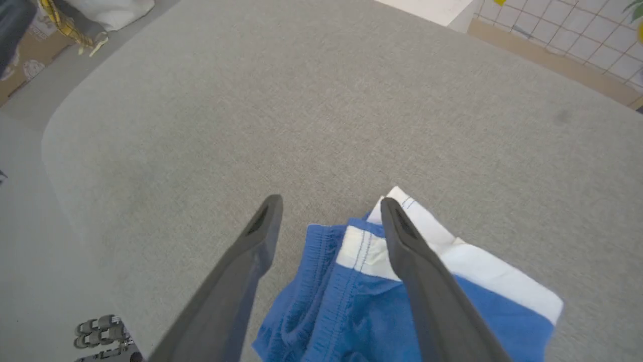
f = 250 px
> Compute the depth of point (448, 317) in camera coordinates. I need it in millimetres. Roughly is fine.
around 60mm
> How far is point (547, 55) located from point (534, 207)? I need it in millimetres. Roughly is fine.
around 681mm
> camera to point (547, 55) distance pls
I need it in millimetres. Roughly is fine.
around 615mm
